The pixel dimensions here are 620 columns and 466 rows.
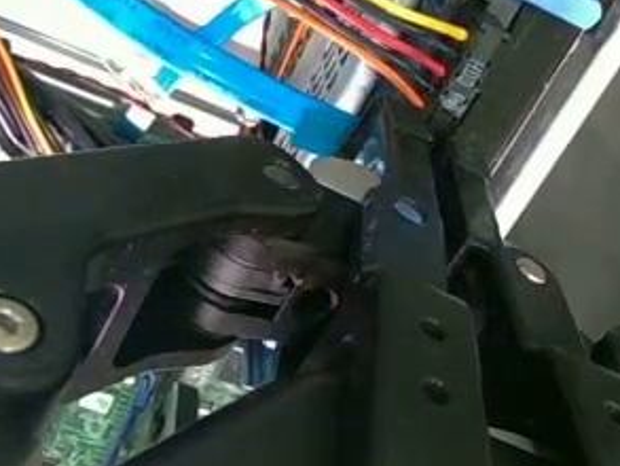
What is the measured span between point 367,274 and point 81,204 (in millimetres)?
33

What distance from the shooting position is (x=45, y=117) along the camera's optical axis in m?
0.253

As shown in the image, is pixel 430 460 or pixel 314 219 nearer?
pixel 430 460

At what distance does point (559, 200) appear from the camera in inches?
10.77

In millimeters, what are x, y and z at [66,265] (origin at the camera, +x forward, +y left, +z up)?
(80, 23, -3)

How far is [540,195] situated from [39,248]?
23.4 centimetres

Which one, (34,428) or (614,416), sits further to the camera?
(614,416)

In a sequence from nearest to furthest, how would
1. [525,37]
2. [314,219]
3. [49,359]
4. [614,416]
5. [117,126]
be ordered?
[49,359], [614,416], [314,219], [525,37], [117,126]

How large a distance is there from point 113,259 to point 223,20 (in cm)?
16.2

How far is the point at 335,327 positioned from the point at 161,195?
2.5 centimetres

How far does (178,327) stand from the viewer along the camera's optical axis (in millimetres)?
109

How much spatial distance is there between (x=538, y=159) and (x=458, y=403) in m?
0.094

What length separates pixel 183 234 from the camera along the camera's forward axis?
9.6 cm

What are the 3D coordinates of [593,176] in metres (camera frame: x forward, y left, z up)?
(0.258, -0.089, 0.018)

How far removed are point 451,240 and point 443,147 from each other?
3.1cm

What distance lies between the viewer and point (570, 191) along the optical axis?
10.58 inches

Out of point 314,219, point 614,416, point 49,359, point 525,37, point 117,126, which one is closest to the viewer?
point 49,359

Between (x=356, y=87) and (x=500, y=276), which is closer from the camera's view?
(x=500, y=276)

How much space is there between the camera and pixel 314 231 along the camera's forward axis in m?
0.113

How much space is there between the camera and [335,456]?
3.07 inches

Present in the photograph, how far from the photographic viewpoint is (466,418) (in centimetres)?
7.9

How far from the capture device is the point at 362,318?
3.58 inches

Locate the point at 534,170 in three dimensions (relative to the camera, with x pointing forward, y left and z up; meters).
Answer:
(0.165, -0.045, 0.012)
